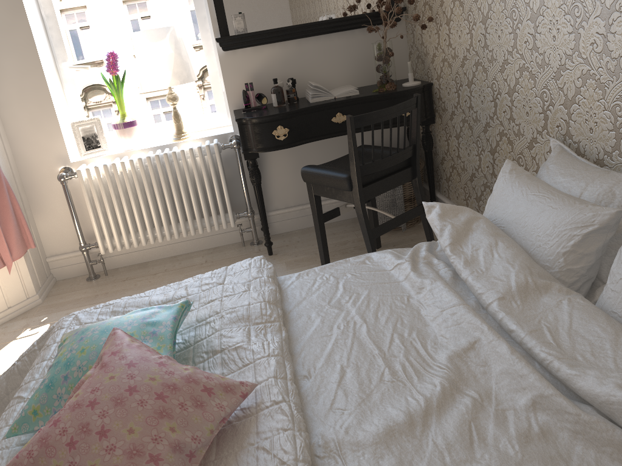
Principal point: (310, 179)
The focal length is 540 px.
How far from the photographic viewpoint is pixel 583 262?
137cm

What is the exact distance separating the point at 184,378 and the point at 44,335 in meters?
0.88

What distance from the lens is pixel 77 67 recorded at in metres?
3.14

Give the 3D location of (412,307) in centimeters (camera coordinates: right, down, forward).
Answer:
(27, 35, 145)

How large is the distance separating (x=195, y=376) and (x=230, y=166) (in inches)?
88.9

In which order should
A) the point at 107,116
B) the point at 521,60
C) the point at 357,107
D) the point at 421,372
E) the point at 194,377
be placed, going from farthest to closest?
the point at 107,116
the point at 357,107
the point at 521,60
the point at 421,372
the point at 194,377

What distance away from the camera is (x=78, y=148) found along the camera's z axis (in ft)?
10.2

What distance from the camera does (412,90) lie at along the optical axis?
2877mm

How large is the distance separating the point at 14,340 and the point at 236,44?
191 centimetres

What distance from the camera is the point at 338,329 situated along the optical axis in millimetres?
1406

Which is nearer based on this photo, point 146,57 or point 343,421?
point 343,421

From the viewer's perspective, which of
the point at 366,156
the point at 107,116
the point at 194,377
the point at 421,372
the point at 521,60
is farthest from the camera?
the point at 107,116

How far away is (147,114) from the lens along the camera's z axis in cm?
334

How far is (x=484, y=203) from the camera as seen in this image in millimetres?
2616

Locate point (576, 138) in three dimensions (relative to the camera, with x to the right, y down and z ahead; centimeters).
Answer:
(89, -14, 180)

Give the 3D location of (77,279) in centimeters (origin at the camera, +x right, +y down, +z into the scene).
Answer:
(-140, 60, 322)

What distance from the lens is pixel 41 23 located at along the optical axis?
3.07 meters

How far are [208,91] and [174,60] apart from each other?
40 centimetres

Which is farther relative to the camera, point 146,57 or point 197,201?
point 197,201

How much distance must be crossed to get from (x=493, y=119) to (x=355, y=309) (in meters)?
1.27

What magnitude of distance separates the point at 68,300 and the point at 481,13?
257cm

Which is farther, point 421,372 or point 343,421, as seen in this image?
point 421,372

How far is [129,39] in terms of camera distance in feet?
10.5
